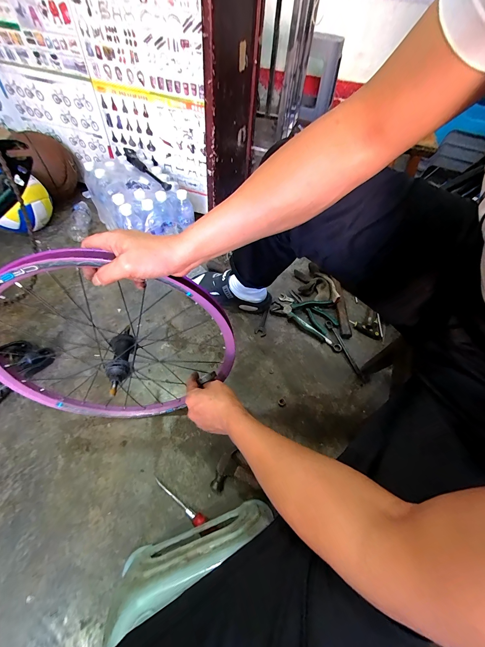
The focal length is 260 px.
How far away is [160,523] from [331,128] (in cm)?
68.5

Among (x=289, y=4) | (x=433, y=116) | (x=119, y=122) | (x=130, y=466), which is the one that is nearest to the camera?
(x=433, y=116)

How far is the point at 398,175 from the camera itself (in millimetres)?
348

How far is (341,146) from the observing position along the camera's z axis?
0.27 metres

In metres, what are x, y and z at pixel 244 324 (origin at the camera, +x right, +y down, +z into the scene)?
(0.006, 0.003, 0.797)

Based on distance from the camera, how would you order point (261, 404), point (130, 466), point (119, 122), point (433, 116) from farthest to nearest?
point (119, 122) → point (261, 404) → point (130, 466) → point (433, 116)

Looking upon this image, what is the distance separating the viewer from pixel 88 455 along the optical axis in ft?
1.84

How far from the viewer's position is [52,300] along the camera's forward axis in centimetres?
76.4

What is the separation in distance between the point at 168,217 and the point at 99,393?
1.845ft

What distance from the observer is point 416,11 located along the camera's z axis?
1.62 m

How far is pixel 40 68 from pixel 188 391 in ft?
3.79

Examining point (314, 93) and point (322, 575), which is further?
point (314, 93)

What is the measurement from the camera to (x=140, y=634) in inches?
10.21

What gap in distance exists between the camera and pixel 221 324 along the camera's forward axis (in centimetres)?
44.0

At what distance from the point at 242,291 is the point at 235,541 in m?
0.58

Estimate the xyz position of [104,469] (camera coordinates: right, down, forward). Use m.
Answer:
(-0.293, 0.310, 0.548)

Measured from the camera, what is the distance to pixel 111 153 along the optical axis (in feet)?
3.23

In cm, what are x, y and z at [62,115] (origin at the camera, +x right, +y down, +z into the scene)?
(-64.7, -74.7, 92.9)

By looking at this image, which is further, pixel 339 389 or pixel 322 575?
pixel 339 389

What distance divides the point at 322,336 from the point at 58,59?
3.838ft

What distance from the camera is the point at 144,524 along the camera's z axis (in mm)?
498

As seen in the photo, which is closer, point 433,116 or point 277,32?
point 433,116

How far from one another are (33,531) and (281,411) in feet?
1.76
